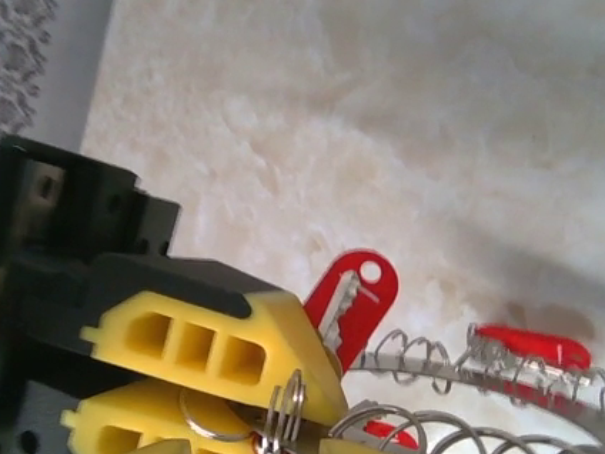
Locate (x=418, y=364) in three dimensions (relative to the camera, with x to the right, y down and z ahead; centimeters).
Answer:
(6.3, 7.5, 30.8)

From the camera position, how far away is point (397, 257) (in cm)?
32.4

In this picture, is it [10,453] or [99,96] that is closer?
[10,453]

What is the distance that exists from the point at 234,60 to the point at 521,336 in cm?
29.2

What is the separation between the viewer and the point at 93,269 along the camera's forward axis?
129mm

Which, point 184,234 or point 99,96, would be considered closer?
point 184,234

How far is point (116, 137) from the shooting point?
55.6 centimetres

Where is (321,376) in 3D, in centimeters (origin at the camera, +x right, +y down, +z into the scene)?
(0.5, 3.6, 13.7)

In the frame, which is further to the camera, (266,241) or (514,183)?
(266,241)

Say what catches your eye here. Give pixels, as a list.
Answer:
- keyring (216, 436)

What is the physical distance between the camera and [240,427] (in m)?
0.136

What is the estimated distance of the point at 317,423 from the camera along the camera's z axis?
132 mm

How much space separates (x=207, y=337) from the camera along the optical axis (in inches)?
5.31

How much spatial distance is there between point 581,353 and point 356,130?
17.6cm

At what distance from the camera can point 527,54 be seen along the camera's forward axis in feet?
0.938

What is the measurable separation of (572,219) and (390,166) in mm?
104

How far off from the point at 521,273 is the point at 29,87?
562mm

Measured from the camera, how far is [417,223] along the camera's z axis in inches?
12.50
